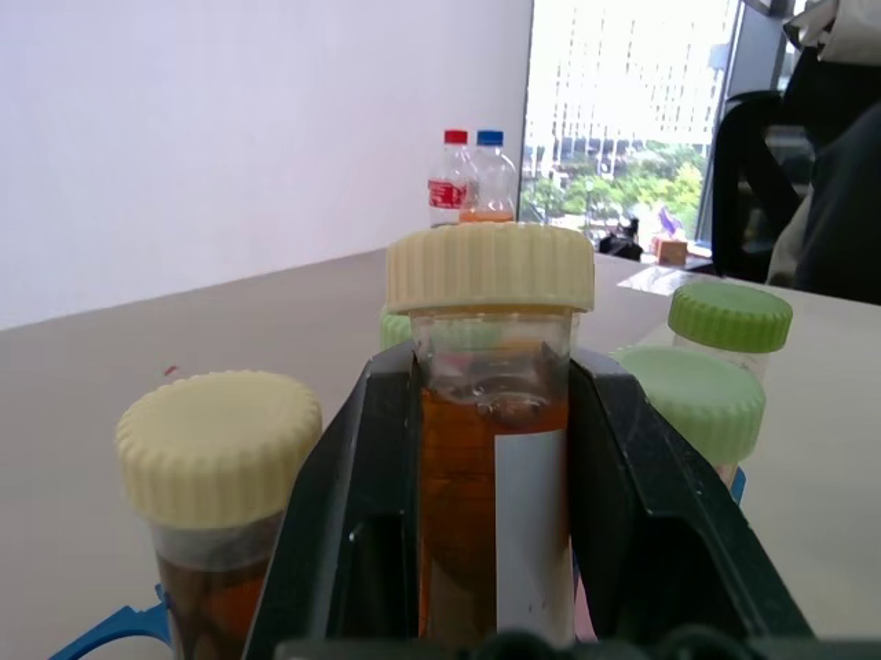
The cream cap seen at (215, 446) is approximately 1.3 in in width.
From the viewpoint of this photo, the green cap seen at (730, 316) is 6.1 in away.
